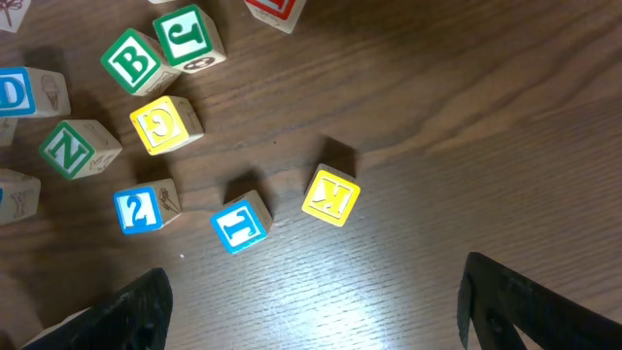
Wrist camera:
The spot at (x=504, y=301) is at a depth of 8 centimeters.
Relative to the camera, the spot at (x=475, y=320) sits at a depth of 9 centimeters.
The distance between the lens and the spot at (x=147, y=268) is 25 centimeters.
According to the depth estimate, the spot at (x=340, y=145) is 23 centimeters from the camera.
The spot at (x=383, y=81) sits 22 centimeters from the camera.
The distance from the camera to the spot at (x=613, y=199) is 23 centimeters.
